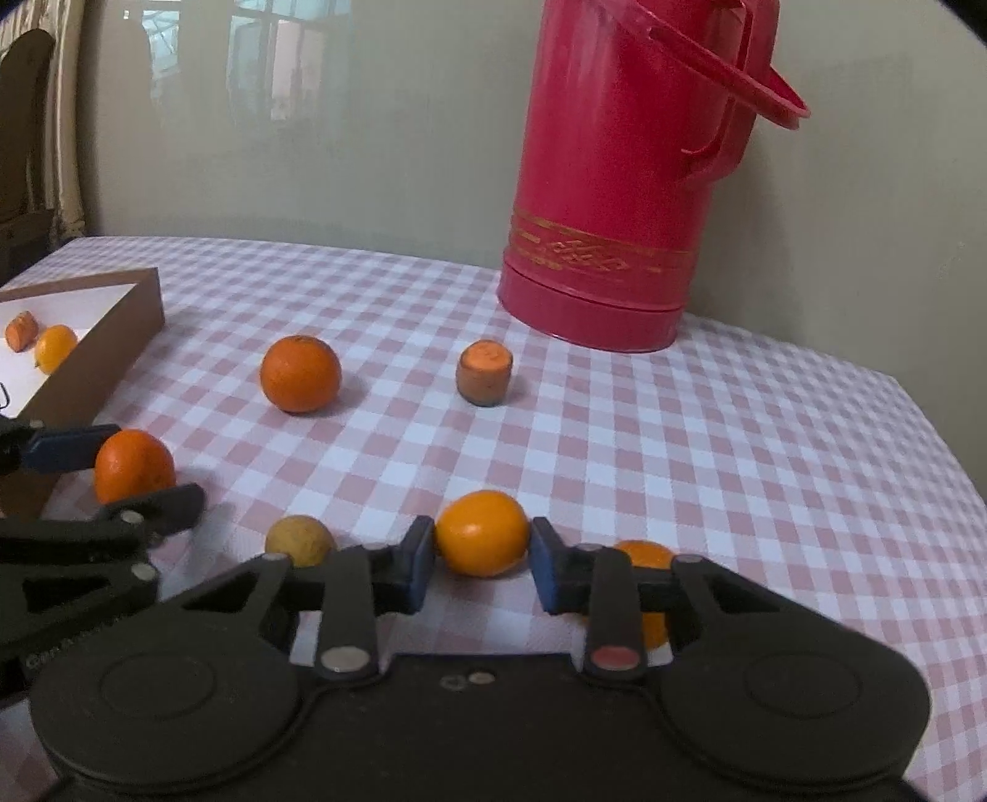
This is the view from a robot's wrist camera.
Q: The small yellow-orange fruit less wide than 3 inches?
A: Yes
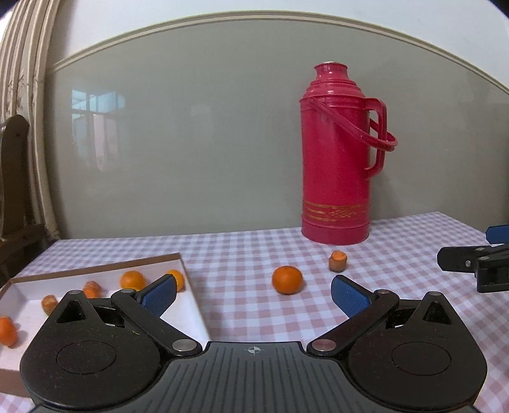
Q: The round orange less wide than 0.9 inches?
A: No
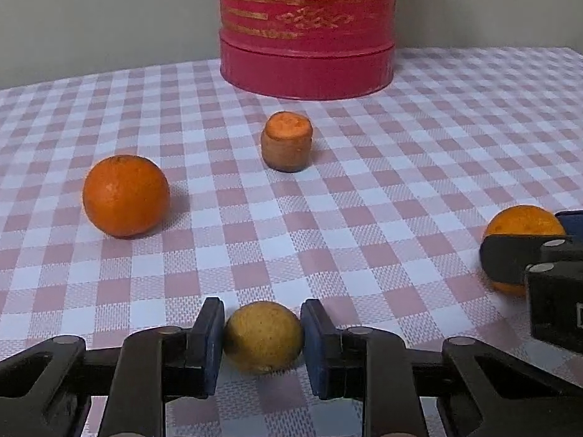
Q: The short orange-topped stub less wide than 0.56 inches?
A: No
